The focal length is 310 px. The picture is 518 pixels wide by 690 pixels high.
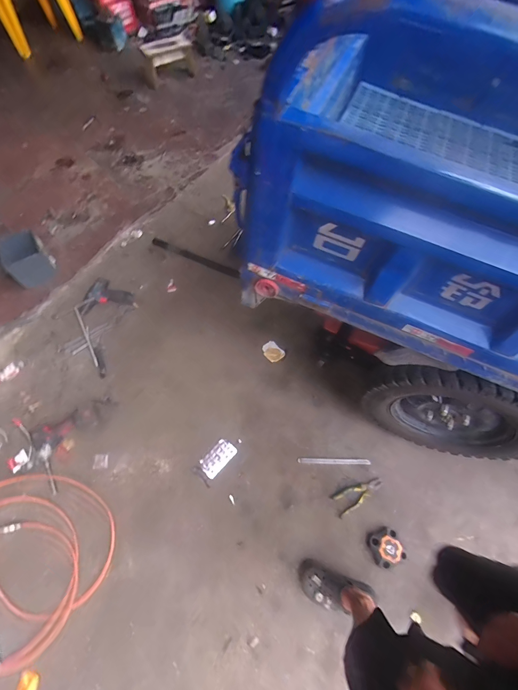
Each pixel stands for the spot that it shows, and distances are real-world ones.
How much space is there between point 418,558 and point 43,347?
1.624 metres

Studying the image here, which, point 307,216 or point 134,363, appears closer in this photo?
point 307,216

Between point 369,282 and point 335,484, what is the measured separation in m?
0.805

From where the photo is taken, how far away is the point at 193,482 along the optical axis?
1153 millimetres

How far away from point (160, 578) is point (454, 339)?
113.2 cm

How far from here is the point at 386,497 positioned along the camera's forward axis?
1122 millimetres

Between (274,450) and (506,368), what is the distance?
2.534 feet

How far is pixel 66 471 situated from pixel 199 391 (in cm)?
54.7

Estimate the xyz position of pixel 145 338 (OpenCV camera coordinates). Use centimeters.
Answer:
(-49.3, -2.7, 134.9)

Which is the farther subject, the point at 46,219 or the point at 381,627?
the point at 46,219

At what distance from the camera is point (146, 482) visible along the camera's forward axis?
1153 mm

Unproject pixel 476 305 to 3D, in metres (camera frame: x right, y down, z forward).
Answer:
(0.416, -0.075, 0.594)

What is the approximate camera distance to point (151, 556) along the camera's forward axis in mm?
1054

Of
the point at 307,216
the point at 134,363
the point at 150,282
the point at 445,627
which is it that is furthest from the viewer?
the point at 150,282

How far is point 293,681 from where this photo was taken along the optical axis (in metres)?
0.904

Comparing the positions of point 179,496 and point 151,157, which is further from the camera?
point 151,157

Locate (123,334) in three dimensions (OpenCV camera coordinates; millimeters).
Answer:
(-593, -48, 1365)

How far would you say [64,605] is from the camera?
988 millimetres

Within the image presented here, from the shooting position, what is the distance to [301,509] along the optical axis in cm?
110.8

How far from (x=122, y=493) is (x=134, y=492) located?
4.0 cm

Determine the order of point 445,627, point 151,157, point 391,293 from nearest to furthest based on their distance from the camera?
point 391,293, point 445,627, point 151,157

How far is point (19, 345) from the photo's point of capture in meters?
1.299

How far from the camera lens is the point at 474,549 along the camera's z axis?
107.8cm
